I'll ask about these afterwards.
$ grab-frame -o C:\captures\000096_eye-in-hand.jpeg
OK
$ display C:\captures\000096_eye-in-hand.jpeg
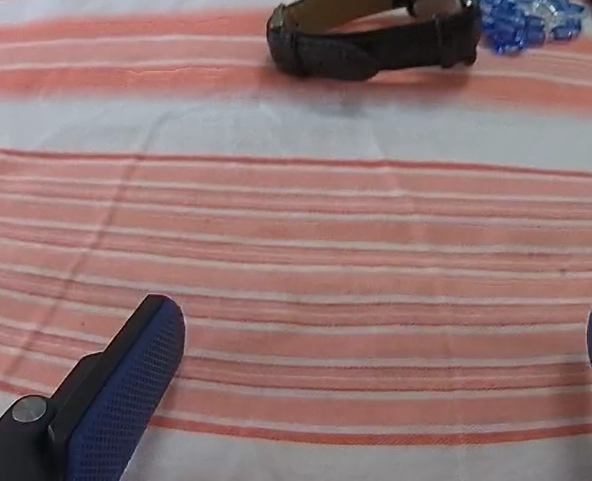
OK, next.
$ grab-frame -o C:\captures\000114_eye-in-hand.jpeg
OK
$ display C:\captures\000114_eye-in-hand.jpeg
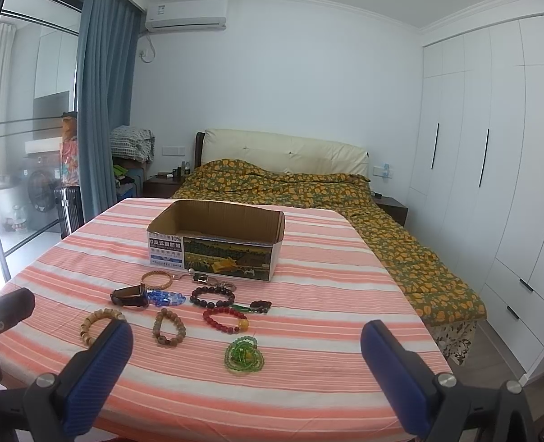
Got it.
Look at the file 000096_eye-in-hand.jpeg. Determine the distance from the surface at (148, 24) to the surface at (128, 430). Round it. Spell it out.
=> seventeen centimetres
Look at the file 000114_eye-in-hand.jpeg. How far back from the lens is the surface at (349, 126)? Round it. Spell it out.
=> two hundred seventy-two centimetres
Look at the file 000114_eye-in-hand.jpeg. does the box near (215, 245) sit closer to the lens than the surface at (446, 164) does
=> yes
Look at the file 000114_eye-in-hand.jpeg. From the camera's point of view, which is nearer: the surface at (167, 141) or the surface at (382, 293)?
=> the surface at (382, 293)
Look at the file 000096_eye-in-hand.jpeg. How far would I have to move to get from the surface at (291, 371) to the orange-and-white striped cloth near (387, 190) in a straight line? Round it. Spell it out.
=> six centimetres
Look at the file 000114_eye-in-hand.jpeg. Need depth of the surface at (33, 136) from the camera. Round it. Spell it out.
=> two hundred two centimetres
